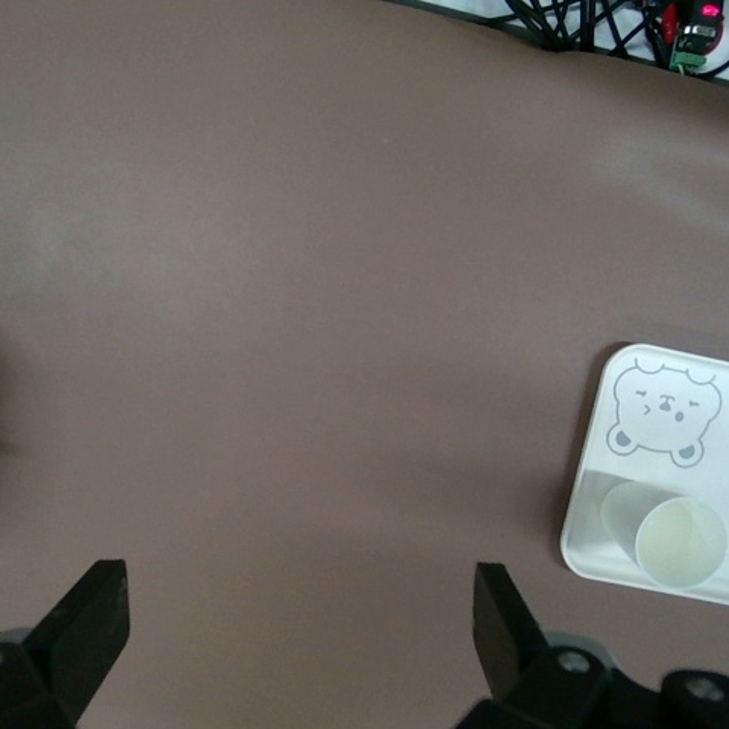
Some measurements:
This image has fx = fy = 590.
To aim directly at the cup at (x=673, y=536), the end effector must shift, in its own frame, down.
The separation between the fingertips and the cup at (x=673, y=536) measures 417 millimetres.
